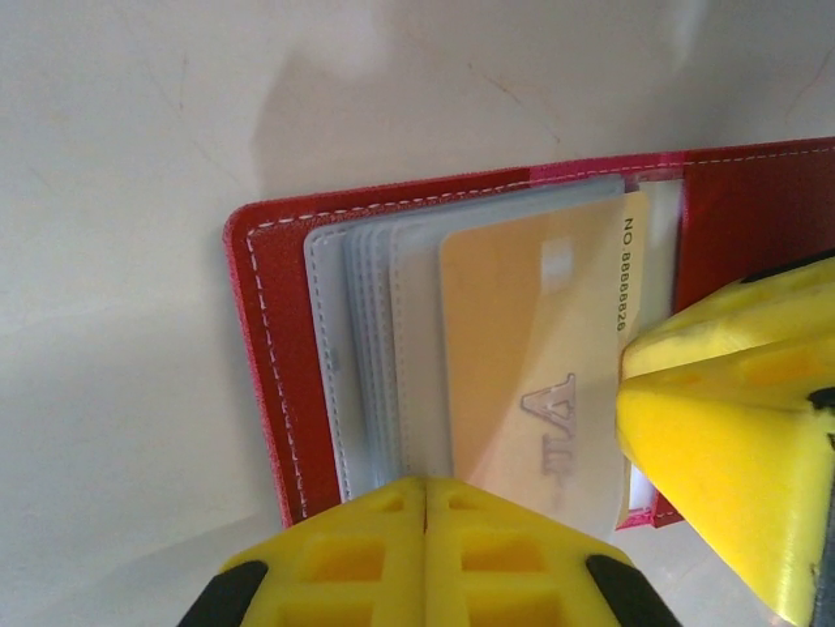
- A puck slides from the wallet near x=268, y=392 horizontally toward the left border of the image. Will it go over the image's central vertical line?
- no
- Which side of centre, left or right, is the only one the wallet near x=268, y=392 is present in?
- left
